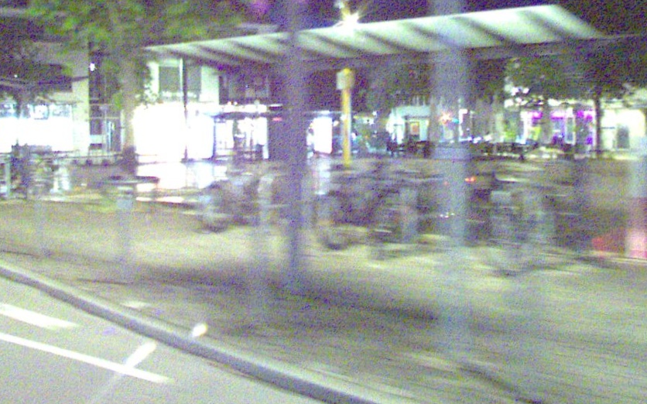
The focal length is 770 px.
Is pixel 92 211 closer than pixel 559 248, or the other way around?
pixel 559 248

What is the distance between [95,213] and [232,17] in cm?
402

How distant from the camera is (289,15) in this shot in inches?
259

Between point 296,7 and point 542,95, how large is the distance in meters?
35.4

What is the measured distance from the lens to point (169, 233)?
403 inches

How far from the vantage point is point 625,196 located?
1730cm

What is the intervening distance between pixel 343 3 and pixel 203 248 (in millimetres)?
18414

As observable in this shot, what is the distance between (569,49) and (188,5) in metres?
5.86

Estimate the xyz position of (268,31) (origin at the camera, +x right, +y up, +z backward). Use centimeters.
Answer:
(-67, 199, -920)

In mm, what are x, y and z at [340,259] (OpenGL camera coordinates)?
(140, -583, -8427)

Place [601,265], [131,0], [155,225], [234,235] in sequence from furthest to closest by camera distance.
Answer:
[131,0], [155,225], [234,235], [601,265]

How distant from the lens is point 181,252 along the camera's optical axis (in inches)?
340

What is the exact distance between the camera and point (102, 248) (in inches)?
357

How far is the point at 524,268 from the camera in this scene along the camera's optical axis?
794 cm

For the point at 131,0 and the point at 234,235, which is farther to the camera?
the point at 131,0

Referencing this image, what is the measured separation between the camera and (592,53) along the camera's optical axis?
8.78 m

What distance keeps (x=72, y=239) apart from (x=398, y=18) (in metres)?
4.91

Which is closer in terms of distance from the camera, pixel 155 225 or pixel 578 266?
pixel 578 266

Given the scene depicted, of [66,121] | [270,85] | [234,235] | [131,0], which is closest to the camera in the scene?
[234,235]

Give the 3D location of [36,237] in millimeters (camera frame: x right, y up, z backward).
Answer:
(-3802, -494, -9845)

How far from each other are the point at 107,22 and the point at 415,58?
6183 mm

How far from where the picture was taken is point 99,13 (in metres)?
13.6

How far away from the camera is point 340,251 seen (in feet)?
29.1
